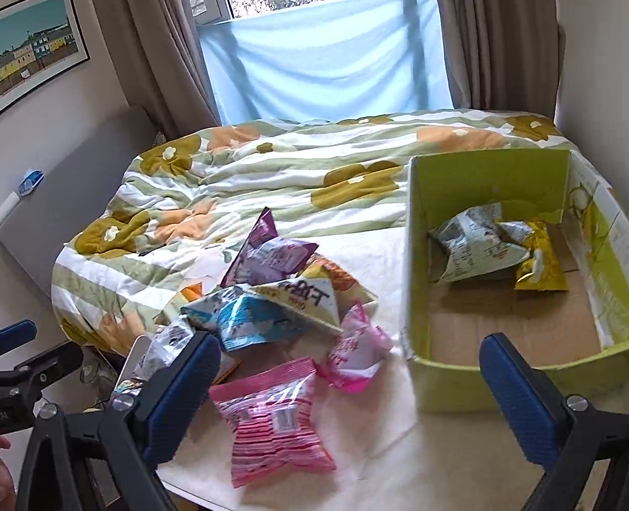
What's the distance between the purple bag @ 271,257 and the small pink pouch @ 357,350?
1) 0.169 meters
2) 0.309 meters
1) 0.169 meters
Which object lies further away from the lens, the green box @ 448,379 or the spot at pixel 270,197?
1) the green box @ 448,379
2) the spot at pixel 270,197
2) the spot at pixel 270,197
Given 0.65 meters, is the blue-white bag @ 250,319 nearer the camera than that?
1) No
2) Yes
2) Yes
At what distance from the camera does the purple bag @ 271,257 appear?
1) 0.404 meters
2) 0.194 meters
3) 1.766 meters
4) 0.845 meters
1) 0.404 meters
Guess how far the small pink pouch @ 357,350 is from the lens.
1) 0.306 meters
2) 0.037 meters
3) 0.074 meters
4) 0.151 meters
1) 0.306 meters
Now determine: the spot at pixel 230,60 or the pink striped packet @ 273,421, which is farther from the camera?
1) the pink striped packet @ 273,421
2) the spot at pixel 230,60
2) the spot at pixel 230,60
